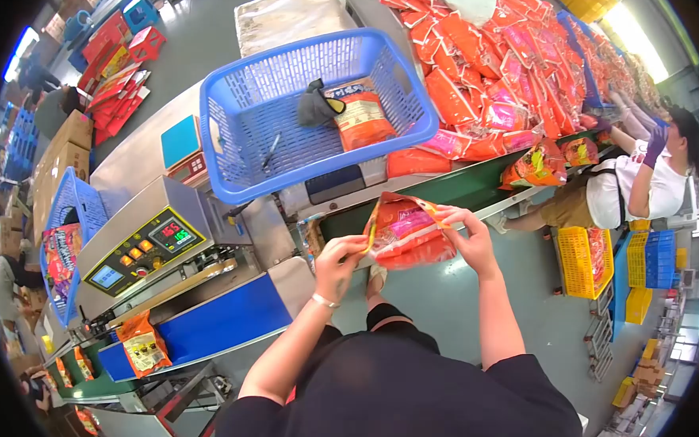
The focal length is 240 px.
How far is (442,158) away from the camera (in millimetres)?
693

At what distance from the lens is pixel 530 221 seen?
4.154ft

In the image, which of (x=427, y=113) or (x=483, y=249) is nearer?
(x=483, y=249)

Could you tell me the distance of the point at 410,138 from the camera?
546mm

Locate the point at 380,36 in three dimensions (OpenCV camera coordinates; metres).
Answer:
(0.091, -0.549, 0.584)

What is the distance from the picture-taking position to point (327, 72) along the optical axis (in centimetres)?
69.8

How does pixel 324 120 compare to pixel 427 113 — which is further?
pixel 324 120

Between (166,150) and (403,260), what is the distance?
2.550ft

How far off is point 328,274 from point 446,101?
1.976ft

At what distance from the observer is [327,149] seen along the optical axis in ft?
2.366

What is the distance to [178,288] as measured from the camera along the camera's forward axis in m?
0.444

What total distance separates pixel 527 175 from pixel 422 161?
344 millimetres

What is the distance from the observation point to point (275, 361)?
13.66 inches

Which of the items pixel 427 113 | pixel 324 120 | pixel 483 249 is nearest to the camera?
pixel 483 249

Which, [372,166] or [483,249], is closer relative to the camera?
[483,249]

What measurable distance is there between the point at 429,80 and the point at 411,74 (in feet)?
0.396

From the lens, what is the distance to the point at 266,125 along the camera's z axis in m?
0.719

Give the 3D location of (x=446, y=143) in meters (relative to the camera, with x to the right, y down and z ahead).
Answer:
(0.284, -0.219, 0.655)

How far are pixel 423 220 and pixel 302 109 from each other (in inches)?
19.77

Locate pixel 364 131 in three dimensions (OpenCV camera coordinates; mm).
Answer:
(41, -252, 671)

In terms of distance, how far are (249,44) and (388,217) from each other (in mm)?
921

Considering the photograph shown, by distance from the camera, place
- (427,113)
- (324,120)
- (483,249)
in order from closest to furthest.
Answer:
1. (483,249)
2. (427,113)
3. (324,120)

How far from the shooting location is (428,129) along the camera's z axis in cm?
54.0
